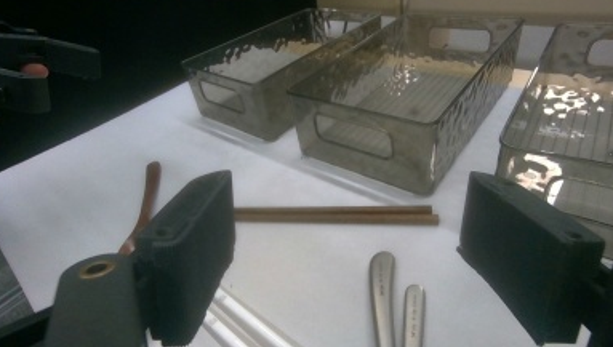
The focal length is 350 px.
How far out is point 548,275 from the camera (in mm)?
68

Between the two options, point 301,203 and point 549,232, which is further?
point 301,203

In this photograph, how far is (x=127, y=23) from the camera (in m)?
0.75

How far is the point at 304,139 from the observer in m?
0.36

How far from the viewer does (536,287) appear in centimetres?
7.1

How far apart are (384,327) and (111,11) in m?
0.80

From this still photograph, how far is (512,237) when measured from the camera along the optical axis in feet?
0.25

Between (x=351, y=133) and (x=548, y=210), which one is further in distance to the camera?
(x=351, y=133)

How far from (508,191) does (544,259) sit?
0.067 feet

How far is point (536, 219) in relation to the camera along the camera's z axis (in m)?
0.07

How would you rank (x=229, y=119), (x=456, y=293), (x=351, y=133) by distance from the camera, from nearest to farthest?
(x=456, y=293)
(x=351, y=133)
(x=229, y=119)

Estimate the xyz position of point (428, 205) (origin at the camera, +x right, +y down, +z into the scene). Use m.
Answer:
(0.102, 0.027, 0.288)

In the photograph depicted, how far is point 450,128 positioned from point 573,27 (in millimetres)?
228

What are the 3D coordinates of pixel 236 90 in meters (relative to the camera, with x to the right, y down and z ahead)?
(-0.079, -0.094, 0.394)

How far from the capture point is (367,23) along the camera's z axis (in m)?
0.48

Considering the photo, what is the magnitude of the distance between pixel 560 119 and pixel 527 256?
1.209 ft

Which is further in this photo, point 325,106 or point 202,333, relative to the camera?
point 325,106

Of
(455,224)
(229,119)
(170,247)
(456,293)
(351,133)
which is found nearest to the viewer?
(170,247)

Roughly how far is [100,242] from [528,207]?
35.8 cm

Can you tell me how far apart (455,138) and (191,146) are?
30.8 centimetres

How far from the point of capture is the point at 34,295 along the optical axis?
11.66 inches

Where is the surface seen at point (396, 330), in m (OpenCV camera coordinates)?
(0.057, 0.100, 0.221)

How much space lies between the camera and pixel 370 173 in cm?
32.8
